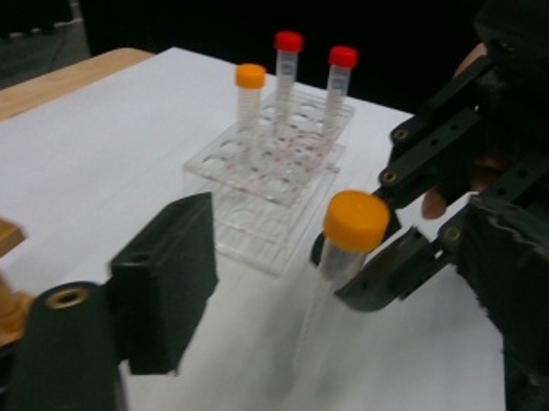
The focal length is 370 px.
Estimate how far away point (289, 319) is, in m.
0.251
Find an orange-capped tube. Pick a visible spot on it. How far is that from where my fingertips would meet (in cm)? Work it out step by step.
Where the fingertips would meet: pixel (335, 230), depth ≈ 11.4 cm
Orange-capped tube: pixel (357, 211), depth ≈ 12.5 cm
Forward = object depth − fingertip depth = 12.5 − 11.4 = 1.1 cm
Right of the fingertips ≈ 0.8 cm
Down from the fingertips ≈ -0.6 cm
Straight-line distance = √(forward² + right² + down²) = √(1.1² + 0.8² + (-0.6)²) = 1.5 cm
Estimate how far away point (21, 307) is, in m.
0.210
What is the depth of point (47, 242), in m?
0.273
